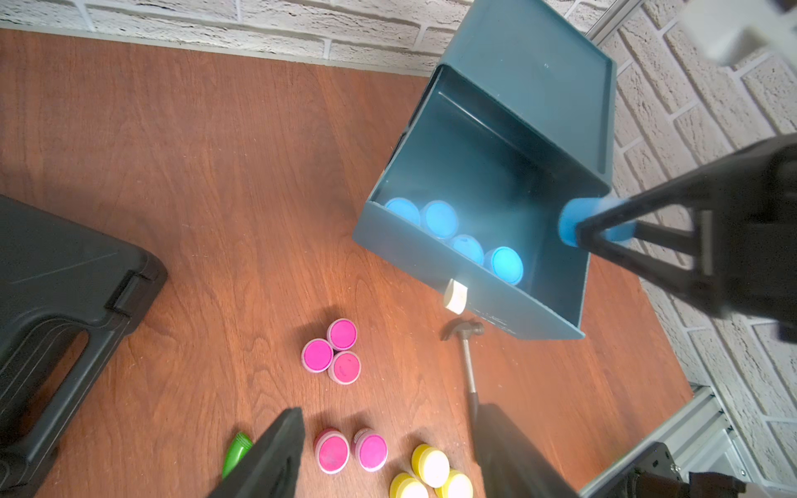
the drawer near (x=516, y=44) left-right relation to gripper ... right
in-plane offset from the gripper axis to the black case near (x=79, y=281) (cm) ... left 26 / down 3
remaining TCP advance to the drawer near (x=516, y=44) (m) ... 0.27
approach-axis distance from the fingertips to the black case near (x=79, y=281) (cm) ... 13
